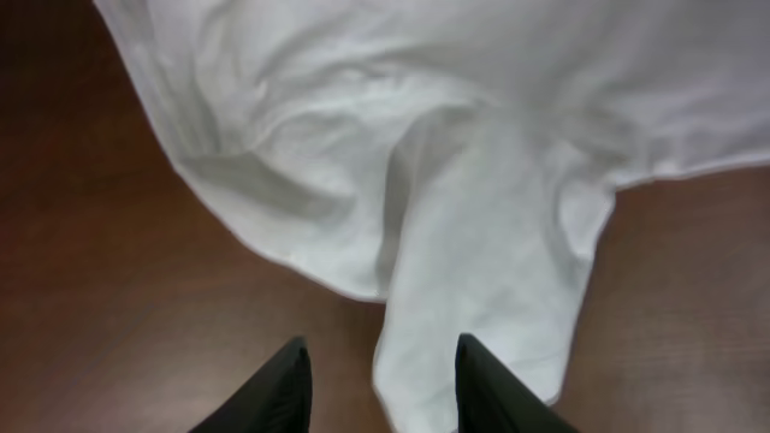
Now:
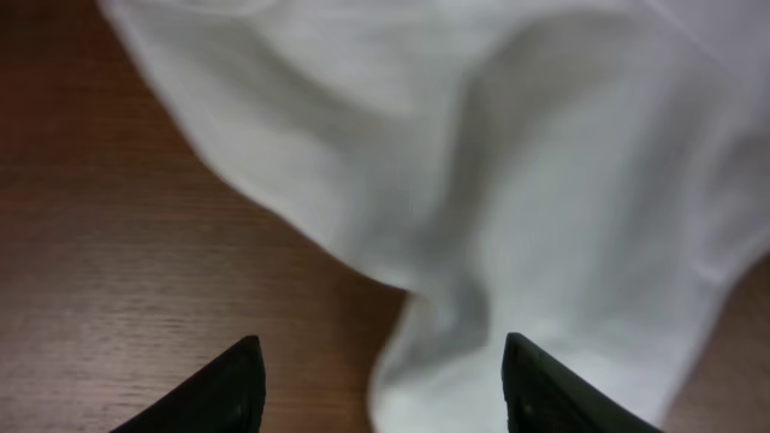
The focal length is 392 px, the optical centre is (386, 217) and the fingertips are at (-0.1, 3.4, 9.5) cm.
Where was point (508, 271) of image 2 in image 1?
[438, 276]
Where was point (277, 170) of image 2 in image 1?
[285, 240]
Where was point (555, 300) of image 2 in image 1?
[468, 291]
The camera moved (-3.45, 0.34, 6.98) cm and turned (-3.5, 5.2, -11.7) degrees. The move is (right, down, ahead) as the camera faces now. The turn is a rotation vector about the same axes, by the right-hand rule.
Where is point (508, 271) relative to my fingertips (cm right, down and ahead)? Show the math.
Same point in image 1: (438, 276)
Lens distortion: small
With the camera's turn undone = (438, 276) rotated by (3.5, -5.2, 11.7) degrees = (392, 257)
Parallax in x = 392 - 508 = -116 px
Pixels from centre = 392 - 386 = 6 px
Depth = (focal length · move right - pixels from centre · move ahead) / parallax = (392 · (-3.45) - 6 · 6.98) / (-116) = (-1352.4 - 41.88) / (-116) = -1394.28 / (-116) = 12.0 cm
Right of the camera = (x - centre x) · depth / focal length = (508 - 386) · 12.0 / 392 = 3.7 cm
Down from the camera = (y - centre y) · depth / focal length = (271 - 217) · 12.0 / 392 = 1.7 cm
Offset = (right, down, depth) - fingertips = (3.7, 1.7, 12.0) - (-0.1, 3.4, 9.5) = (3.8, -1.7, 2.5) cm
Between the fingers? no
